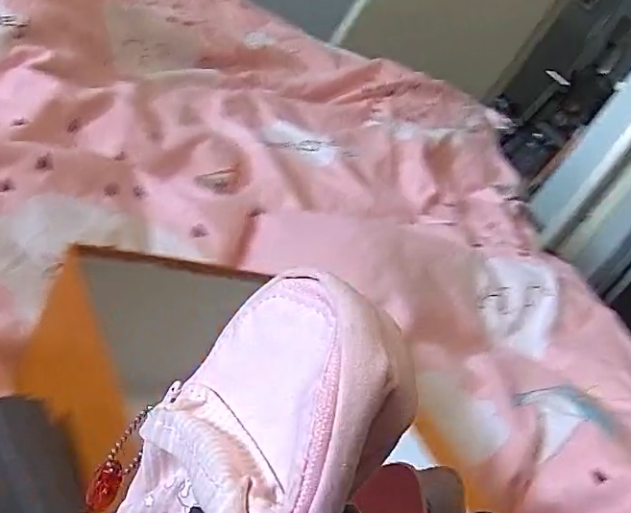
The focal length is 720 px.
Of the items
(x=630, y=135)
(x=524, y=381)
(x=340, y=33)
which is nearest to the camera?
(x=524, y=381)

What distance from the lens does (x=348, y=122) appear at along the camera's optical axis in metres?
1.131

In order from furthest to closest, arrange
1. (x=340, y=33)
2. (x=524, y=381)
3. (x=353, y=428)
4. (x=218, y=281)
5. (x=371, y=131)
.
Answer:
1. (x=340, y=33)
2. (x=371, y=131)
3. (x=524, y=381)
4. (x=218, y=281)
5. (x=353, y=428)

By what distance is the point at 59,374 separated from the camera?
358 millimetres

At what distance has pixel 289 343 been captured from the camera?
0.432ft

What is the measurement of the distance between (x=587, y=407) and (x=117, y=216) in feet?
1.406

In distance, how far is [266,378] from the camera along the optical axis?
0.430ft

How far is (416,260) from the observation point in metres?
0.712

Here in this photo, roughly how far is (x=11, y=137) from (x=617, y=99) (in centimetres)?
325.3

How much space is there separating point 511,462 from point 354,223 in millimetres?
284

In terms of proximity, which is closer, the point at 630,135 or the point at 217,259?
the point at 217,259

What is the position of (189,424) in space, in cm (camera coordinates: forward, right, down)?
(13.0, -2.4, 3.1)

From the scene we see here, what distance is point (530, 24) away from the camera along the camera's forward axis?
240.3cm

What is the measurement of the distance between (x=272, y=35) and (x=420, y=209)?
0.447m

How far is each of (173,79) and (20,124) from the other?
1.074 feet

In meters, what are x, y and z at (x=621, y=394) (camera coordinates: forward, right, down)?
(0.673, 0.315, 0.133)

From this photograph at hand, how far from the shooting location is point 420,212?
38.51 inches

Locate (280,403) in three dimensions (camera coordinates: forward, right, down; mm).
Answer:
(127, -6, 27)

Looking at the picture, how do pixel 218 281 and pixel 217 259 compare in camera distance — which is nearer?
pixel 218 281

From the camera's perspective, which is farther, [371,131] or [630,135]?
[630,135]

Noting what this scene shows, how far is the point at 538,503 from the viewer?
1.652 ft

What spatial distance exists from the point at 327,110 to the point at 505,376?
2.128ft

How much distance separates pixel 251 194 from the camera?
2.532 feet
